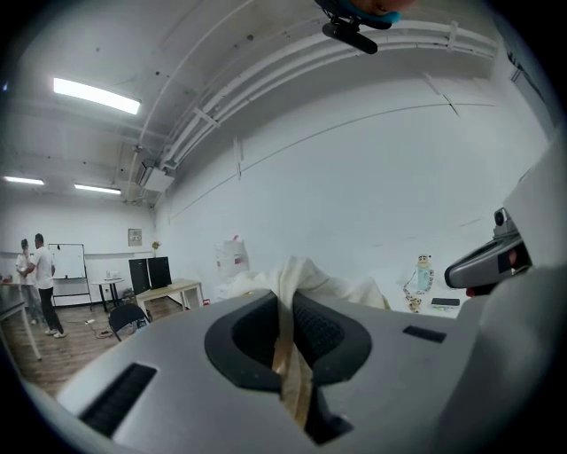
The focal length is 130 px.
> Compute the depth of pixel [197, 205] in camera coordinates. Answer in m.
around 2.048 m
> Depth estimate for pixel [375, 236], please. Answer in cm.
around 90.0 cm
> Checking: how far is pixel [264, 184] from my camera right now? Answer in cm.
around 139.2 cm
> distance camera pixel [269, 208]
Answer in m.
around 1.347 m
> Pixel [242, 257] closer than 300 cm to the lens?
yes
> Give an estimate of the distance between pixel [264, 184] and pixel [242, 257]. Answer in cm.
around 83.1 cm
